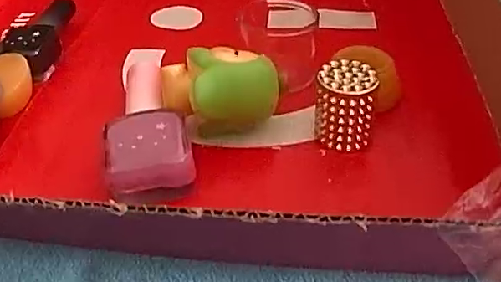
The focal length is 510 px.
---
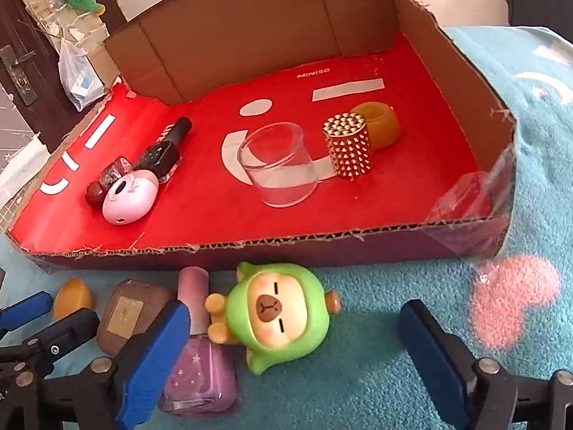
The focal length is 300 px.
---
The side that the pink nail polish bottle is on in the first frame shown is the left.
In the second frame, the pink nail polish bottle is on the left.
